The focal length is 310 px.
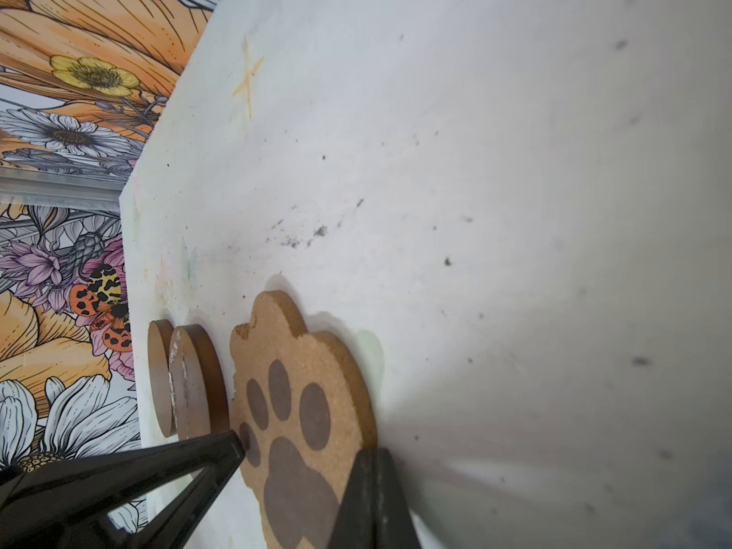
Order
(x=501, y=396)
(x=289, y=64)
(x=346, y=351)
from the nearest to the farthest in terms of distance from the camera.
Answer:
(x=501, y=396), (x=346, y=351), (x=289, y=64)

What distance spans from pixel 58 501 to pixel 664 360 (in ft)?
0.624

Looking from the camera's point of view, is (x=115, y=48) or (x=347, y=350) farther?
(x=115, y=48)

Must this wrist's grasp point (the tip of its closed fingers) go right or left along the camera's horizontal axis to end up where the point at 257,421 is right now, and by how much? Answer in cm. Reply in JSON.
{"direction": "left", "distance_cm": 5.3}

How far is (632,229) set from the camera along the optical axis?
0.050 meters

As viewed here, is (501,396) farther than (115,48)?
No

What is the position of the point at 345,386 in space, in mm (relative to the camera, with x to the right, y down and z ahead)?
(-6, 33, 95)

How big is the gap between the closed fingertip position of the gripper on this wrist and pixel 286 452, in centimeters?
5.1

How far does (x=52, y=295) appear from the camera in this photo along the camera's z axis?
524mm

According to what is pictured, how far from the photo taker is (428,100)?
7.8 centimetres

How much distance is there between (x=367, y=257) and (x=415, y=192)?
24 mm

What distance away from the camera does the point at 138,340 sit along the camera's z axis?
0.471 metres

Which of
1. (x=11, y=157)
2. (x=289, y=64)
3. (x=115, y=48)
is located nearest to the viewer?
(x=289, y=64)

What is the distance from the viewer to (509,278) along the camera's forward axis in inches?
2.54

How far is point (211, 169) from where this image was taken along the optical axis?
0.197 m

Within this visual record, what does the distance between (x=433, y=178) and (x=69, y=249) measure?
701mm

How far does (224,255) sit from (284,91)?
0.318 feet

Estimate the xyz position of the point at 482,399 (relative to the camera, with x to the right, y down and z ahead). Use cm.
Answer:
(2.6, 2.7, 6.8)

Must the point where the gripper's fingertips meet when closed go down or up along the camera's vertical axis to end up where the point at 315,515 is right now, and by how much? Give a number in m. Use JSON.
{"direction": "down", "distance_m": 0.029}

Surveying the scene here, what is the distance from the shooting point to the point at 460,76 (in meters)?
0.072

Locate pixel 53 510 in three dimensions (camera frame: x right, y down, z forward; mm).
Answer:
(-114, 81, 110)

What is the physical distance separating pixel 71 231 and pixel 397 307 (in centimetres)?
69.4

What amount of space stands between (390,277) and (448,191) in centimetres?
2.7

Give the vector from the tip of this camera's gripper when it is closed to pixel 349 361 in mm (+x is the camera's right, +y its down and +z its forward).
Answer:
(-6, -29, 7)

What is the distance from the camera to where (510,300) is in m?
0.064

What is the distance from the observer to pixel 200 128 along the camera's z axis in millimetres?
207

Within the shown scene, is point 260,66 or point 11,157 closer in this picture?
point 260,66
